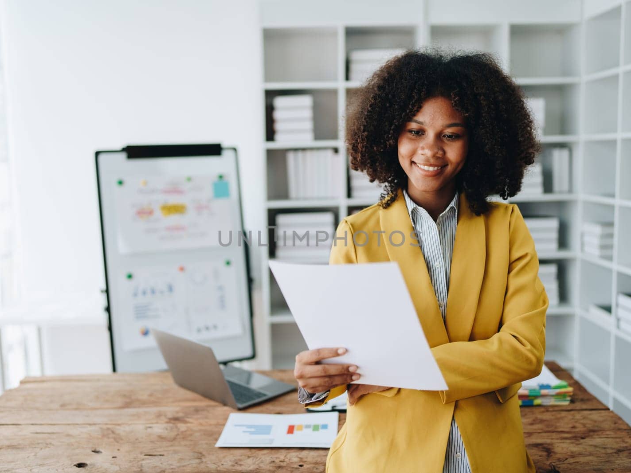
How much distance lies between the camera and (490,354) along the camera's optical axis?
41.4 inches

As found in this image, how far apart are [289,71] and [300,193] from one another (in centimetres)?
75

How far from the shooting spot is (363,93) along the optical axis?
4.27ft

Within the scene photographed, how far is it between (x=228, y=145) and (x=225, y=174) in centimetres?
97

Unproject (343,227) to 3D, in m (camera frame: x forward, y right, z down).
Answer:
(1.17, 0.06, -0.02)

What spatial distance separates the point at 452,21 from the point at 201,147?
5.16 ft

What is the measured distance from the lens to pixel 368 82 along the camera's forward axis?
51.2 inches

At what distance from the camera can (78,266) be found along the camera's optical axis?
3407mm

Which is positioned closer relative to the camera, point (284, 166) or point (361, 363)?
point (361, 363)

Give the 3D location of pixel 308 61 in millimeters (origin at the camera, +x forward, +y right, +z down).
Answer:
(3385, -41, -1025)

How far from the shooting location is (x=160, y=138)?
3.36 metres

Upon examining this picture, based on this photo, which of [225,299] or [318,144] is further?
[318,144]

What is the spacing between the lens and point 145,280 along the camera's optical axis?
233 centimetres

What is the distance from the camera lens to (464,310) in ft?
3.66

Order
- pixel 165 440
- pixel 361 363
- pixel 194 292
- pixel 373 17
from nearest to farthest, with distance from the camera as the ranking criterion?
1. pixel 361 363
2. pixel 165 440
3. pixel 194 292
4. pixel 373 17

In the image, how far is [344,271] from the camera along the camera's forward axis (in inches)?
36.6

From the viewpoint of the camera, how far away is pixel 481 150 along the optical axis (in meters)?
1.20

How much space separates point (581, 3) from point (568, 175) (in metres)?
0.92

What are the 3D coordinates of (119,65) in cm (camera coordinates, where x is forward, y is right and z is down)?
(332, -112, -98)

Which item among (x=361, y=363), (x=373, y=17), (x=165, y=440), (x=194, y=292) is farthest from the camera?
(x=373, y=17)

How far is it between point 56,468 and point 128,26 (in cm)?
264

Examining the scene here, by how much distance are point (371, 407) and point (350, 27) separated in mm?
2503

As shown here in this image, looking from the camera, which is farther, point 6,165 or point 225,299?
point 6,165
